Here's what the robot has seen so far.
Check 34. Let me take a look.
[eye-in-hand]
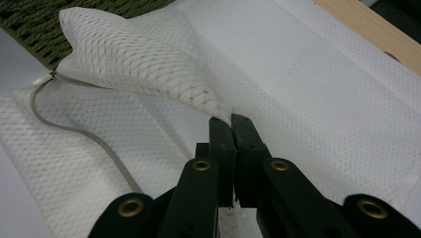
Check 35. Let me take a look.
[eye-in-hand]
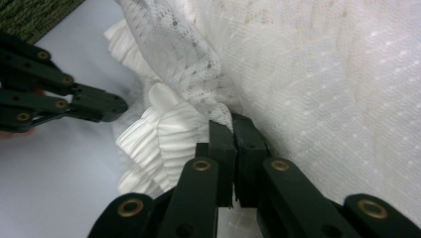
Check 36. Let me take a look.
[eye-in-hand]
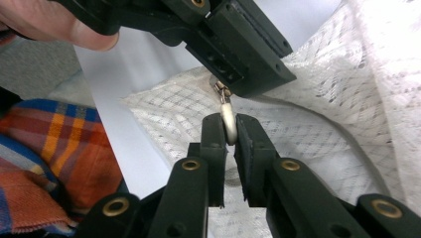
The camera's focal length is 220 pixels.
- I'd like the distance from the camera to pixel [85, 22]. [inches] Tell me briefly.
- 2.6 inches from the camera.
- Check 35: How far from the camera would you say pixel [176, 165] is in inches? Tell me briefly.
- The camera is 5.4 inches from pixel [176, 165].
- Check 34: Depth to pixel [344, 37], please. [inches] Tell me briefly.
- Estimated at 12.8 inches.
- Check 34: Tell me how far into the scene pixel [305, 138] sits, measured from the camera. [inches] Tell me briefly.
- The depth is 10.2 inches.
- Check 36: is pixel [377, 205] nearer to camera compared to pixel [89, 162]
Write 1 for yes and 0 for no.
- 1
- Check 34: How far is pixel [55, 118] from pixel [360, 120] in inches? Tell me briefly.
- Just about 14.5 inches.
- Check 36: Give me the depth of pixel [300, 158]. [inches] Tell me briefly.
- It's about 5.3 inches away.
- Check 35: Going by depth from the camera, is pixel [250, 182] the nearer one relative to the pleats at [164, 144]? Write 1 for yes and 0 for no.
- 1
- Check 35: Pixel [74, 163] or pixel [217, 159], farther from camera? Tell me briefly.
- Pixel [74, 163], I'd say.
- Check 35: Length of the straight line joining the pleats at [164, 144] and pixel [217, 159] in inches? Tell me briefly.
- About 2.7 inches.
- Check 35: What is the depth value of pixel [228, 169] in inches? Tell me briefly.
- Its depth is about 3.2 inches.
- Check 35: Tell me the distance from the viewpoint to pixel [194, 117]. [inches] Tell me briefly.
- That's 5.3 inches.
